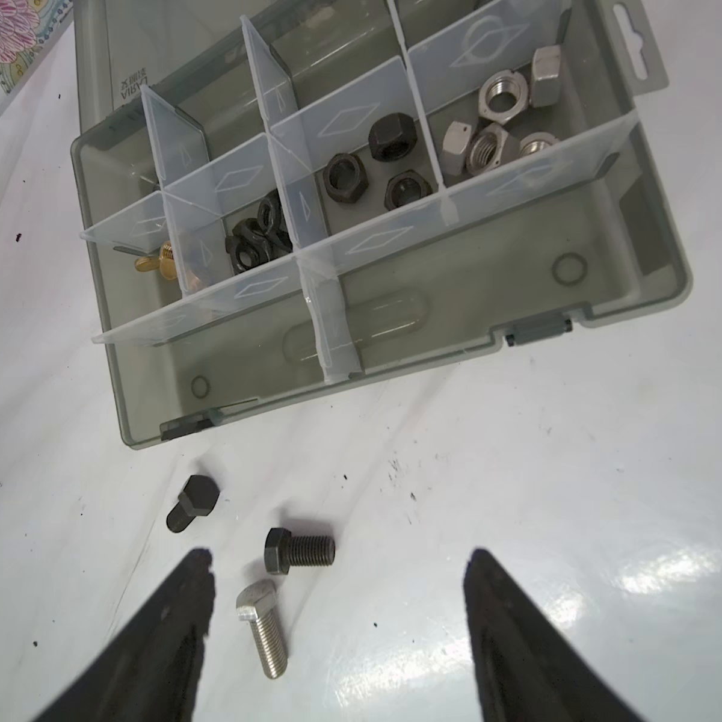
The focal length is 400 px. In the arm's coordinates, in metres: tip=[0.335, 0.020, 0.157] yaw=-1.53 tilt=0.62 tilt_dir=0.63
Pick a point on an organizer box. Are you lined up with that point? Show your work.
Organizer box: at (490, 281)
Where the gripper would land if it went straight down: (433, 452)
Error right in the image ≈ 0.032 m
Error up in the image ≈ 0.090 m
Image right, in the arm's axes = (cos(yaw), sin(yaw)) = (cos(-1.53), sin(-1.53)) = (0.041, -0.999)
Image up, in the arm's axes = (-sin(yaw), cos(yaw)) = (0.999, 0.041)
Move = error right · image right + error up · image up = 0.032 · (0.041, -0.999) + 0.090 · (0.999, 0.041) = (0.091, -0.028) m
New position = tip + move = (0.335, 0.020) + (0.091, -0.028) = (0.426, -0.008) m
Distance to move = √(0.091² + (-0.028)²) = 0.095 m
Lined up (within 0.02 m)? 0.095 ≥ 0.02, so no
